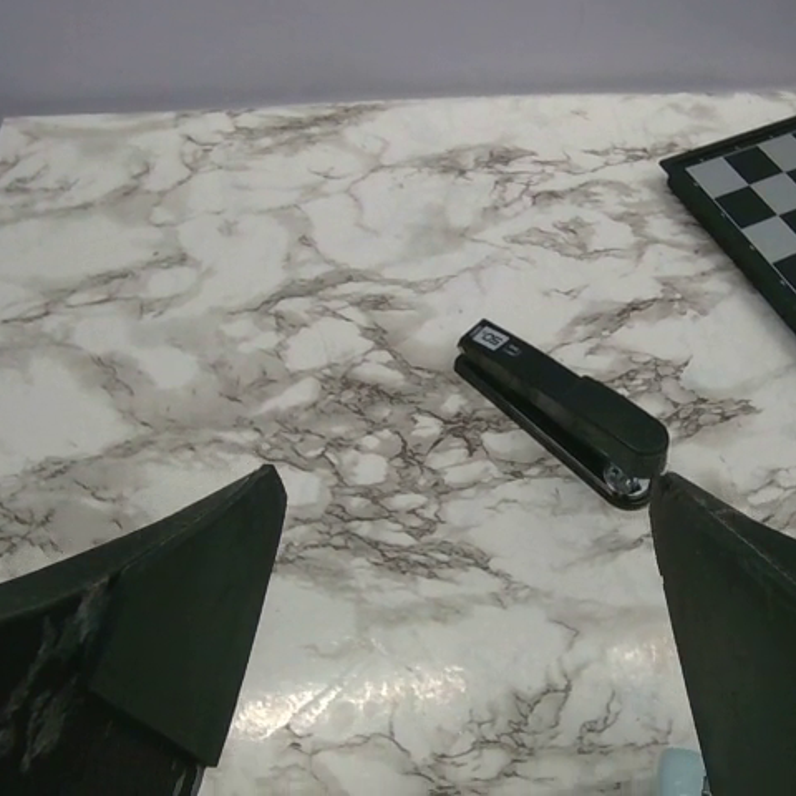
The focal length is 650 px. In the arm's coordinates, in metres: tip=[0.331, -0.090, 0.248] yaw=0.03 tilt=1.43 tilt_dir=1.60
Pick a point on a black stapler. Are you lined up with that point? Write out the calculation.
Black stapler: at (604, 438)
Where the gripper would land, going straight down: (459, 666)
Error right in the picture: about 0.076 m
Error up in the picture: about 0.110 m
Picture right, in the arm's axes = (cos(yaw), sin(yaw)) = (cos(0.03), sin(0.03)) = (1.000, 0.030)
Picture up, in the arm's axes = (-sin(yaw), cos(yaw)) = (-0.030, 1.000)
Move = error right * picture right + error up * picture up = 0.076 * (1.000, 0.030) + 0.110 * (-0.030, 1.000) = (0.073, 0.112) m
New position = tip + move = (0.331, -0.090) + (0.073, 0.112) = (0.404, 0.022) m
Length of the move = sqrt(0.073^2 + 0.112^2) = 0.134 m
Lined up (within 0.02 m)? 0.134 >= 0.02, so no
